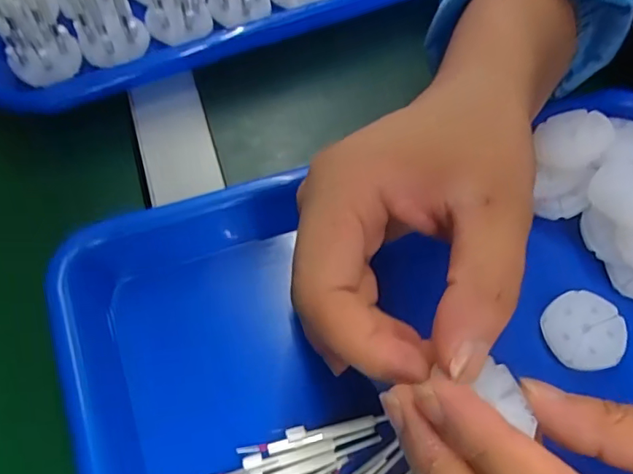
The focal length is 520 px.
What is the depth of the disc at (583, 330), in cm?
24.7
